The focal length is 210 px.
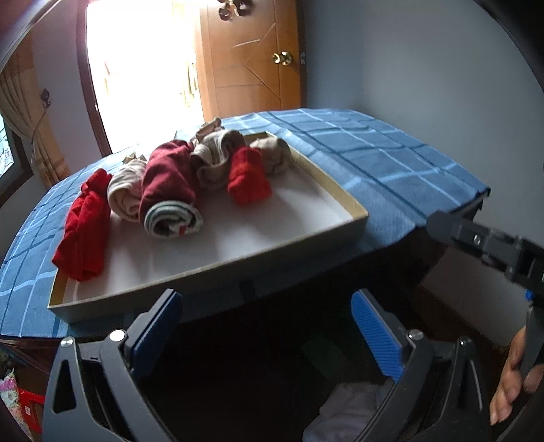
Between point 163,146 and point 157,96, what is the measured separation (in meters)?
2.18

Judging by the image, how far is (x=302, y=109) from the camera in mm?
545

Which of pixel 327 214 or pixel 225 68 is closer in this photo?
pixel 327 214

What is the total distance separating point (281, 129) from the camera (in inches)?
14.70

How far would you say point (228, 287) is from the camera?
0.13 meters

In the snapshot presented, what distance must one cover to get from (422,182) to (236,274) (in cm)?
26.8

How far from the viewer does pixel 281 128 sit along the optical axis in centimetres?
37.8

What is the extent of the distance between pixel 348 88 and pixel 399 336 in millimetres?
781

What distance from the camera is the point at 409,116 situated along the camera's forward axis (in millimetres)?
454

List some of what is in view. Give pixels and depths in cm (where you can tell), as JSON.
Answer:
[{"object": "bright red roll", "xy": [248, 177], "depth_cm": 17.9}, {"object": "blue checked cloth", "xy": [390, 163], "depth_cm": 26.0}, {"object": "shallow drawer", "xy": [353, 218]}, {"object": "wooden door", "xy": [252, 58], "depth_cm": 67.3}]

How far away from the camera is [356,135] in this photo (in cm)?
35.1

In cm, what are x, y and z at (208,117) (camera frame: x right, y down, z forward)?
(-37.9, -75.1, 117.2)

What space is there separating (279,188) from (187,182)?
0.10m

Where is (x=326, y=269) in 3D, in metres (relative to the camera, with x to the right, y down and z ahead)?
(0.040, 0.025, 0.134)

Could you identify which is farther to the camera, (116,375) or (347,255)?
(347,255)

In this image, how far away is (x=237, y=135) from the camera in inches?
8.11

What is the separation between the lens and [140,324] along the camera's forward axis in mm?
71
